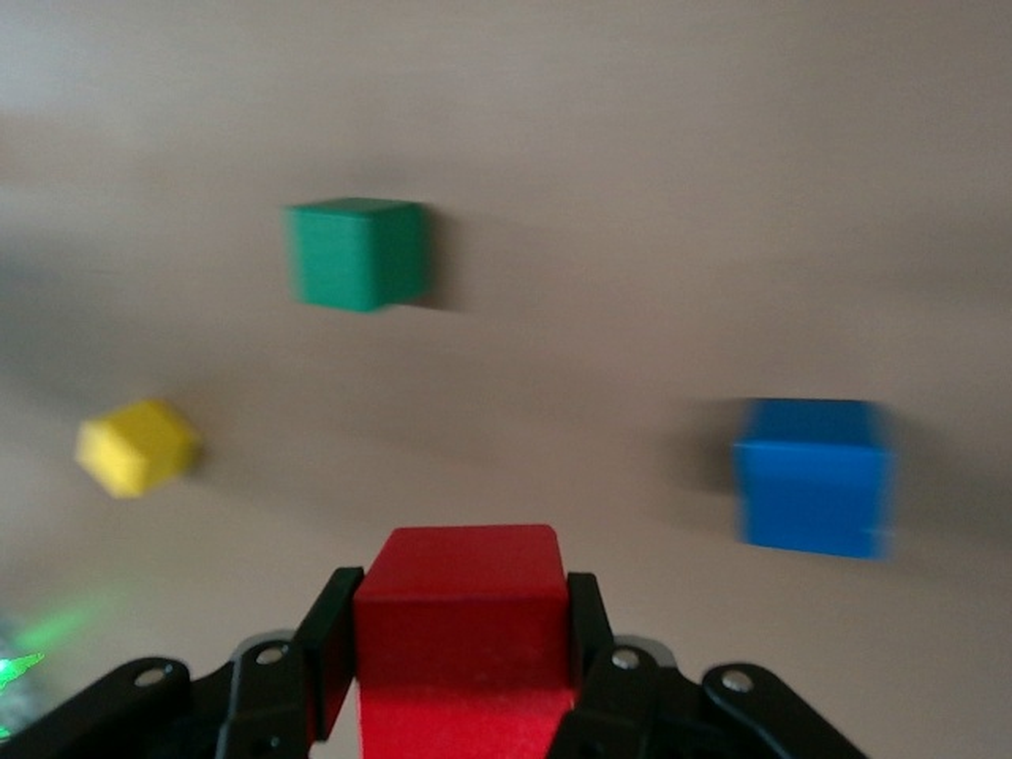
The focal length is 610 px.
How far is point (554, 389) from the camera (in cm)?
32.6
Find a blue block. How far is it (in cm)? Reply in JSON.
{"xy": [813, 459], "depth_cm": 23.2}
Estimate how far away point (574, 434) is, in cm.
32.9
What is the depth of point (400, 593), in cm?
14.1
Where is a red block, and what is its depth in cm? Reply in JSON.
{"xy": [462, 607], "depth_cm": 14.0}
